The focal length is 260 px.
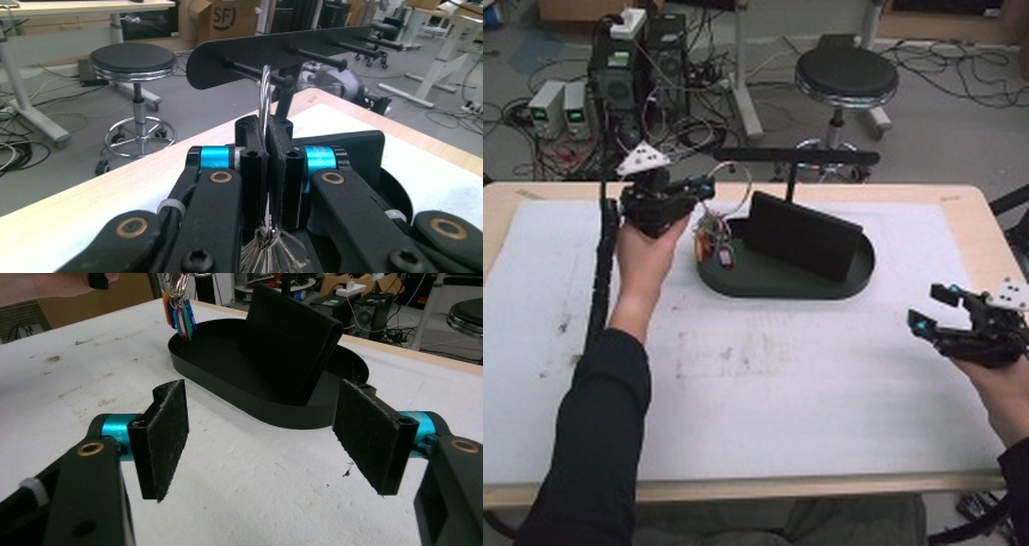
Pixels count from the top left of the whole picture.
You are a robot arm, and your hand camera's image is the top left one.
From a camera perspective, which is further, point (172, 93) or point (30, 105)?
point (172, 93)

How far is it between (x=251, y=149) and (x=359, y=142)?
228 mm

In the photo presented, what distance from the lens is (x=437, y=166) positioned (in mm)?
417

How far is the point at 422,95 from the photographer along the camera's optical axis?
90.66 inches

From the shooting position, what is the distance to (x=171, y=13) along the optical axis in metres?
2.426

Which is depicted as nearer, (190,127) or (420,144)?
(420,144)

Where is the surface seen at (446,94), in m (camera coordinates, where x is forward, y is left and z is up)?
(2.574, -2.038, 0.416)

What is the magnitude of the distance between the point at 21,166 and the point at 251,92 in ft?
4.880

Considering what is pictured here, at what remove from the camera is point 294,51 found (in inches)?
7.23

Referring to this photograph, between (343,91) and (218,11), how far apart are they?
128.2 centimetres

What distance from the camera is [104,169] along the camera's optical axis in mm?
1123

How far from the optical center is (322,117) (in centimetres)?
50.5

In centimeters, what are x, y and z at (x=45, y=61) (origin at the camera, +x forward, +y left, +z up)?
(134.5, 102.9, 39.7)

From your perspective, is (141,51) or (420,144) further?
(141,51)

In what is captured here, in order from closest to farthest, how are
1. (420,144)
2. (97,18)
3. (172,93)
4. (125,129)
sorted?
(420,144), (125,129), (97,18), (172,93)

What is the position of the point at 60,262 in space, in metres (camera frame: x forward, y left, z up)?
(0.219, 0.155, -0.109)

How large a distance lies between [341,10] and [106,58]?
12.193 ft

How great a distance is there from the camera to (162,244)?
0.057 metres

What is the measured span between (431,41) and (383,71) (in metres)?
2.963

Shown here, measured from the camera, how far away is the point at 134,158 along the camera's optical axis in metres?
1.193

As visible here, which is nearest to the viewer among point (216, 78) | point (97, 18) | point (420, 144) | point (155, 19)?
point (216, 78)

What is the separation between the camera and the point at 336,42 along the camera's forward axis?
228mm

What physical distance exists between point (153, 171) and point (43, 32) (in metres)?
1.430
